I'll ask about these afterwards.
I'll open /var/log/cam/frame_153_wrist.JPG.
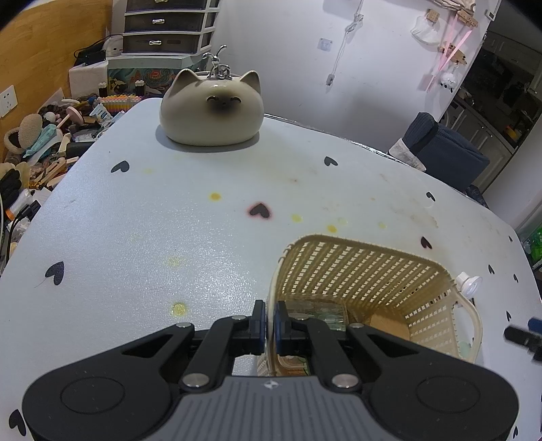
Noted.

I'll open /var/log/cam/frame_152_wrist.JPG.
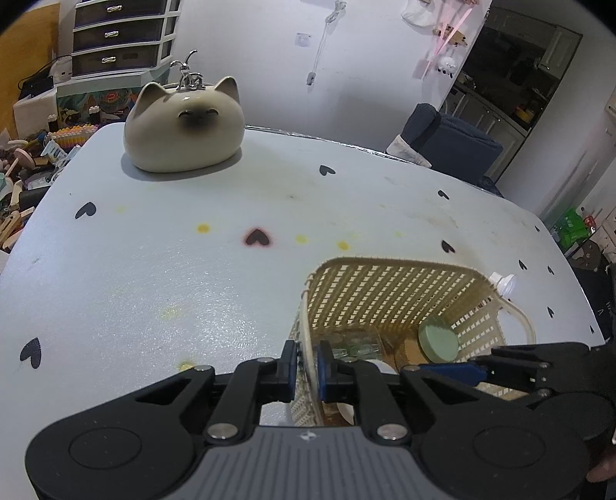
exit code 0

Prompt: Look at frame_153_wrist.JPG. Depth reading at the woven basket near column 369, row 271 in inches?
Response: 8.6 inches

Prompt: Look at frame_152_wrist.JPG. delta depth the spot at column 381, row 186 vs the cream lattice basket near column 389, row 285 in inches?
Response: 9.6 inches

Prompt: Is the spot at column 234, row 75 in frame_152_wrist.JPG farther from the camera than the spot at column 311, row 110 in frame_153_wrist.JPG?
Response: no

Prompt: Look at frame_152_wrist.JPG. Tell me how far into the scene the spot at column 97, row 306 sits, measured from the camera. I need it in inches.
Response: 8.3 inches

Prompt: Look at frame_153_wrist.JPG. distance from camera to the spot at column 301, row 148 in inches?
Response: 17.4 inches

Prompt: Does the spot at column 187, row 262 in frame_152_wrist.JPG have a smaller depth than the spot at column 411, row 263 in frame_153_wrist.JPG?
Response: no

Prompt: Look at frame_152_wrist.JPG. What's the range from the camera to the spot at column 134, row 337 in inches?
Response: 8.2 inches

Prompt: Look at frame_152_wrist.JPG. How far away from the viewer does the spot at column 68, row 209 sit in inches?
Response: 10.2 inches

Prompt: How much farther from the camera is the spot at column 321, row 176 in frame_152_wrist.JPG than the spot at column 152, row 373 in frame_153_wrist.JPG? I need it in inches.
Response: 14.4 inches

